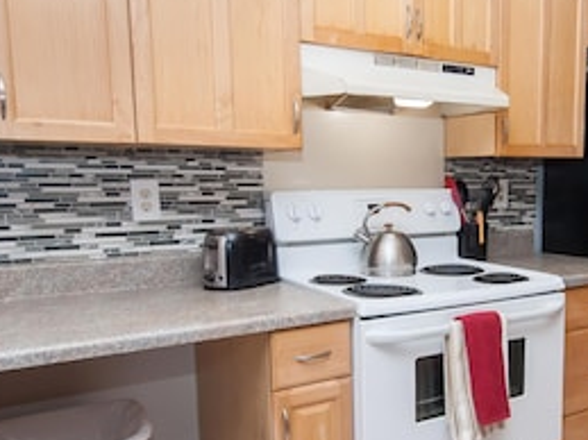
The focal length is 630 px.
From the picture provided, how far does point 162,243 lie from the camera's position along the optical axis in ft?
6.82

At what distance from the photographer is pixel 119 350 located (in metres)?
1.42

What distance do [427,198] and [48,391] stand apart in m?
1.39

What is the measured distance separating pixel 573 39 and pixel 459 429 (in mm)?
1570

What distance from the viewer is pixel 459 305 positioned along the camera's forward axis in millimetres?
1704

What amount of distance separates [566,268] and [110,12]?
1.66m

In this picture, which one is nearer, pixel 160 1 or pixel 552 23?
pixel 160 1

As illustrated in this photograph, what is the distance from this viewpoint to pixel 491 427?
171 centimetres

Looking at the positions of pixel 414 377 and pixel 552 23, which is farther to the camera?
pixel 552 23

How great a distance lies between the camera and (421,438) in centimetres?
169

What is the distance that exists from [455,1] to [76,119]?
4.12ft

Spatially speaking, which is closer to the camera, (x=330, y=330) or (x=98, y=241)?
(x=330, y=330)

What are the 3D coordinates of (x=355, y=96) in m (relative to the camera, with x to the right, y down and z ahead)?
(0.20, -0.38, 1.96)

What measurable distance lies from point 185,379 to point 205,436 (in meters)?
0.19

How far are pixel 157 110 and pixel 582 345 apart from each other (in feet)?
5.12

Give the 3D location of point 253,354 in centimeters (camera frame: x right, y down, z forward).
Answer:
(-9, 35, 167)

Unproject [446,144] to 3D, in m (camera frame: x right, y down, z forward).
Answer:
(0.61, -0.30, 2.45)

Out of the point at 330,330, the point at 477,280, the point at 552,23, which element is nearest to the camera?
the point at 330,330

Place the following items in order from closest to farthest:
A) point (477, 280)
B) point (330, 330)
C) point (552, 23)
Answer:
point (330, 330)
point (477, 280)
point (552, 23)

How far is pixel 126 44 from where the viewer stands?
5.68 feet

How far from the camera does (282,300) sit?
1.74 metres

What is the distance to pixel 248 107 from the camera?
186cm

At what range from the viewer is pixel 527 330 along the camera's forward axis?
71.6 inches
